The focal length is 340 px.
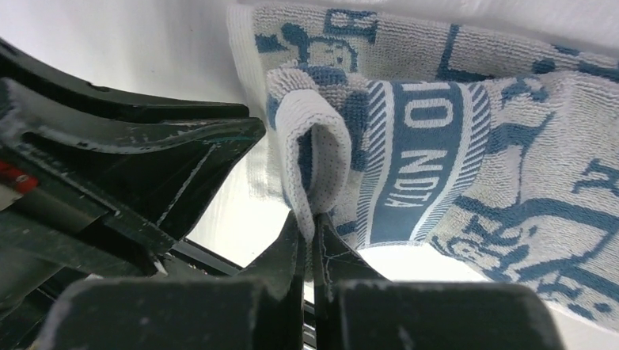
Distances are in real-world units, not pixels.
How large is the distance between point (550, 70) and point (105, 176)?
17.4cm

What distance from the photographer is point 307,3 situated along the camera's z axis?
0.156 meters

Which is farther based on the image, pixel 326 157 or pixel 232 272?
pixel 232 272

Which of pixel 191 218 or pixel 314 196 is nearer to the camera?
pixel 314 196

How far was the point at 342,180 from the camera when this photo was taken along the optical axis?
0.123 meters

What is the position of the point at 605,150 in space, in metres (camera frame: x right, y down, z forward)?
(0.117, -0.010, 0.132)

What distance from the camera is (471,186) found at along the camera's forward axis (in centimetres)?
15.5

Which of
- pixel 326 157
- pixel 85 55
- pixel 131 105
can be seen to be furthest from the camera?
pixel 85 55

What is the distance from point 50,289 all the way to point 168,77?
25.4 centimetres

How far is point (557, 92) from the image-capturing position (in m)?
0.128

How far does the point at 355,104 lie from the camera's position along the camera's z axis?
12.0 centimetres

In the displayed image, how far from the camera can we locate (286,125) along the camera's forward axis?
4.30 inches

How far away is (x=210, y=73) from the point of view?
20.2cm

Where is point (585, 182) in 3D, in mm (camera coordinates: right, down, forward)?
(116, 3, 141)

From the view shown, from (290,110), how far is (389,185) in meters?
0.055

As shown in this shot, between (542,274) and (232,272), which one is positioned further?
(232,272)

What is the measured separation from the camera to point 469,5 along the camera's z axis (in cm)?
13.4

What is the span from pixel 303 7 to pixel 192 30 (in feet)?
0.235

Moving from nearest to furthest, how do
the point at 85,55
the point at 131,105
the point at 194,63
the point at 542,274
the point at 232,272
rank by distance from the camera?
the point at 131,105 → the point at 542,274 → the point at 194,63 → the point at 85,55 → the point at 232,272

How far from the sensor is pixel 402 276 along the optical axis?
0.247 m

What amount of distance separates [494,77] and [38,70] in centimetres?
17.1

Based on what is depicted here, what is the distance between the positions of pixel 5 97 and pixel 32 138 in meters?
0.013

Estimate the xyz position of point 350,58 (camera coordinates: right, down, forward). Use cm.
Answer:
(1.9, -5.3, 15.6)
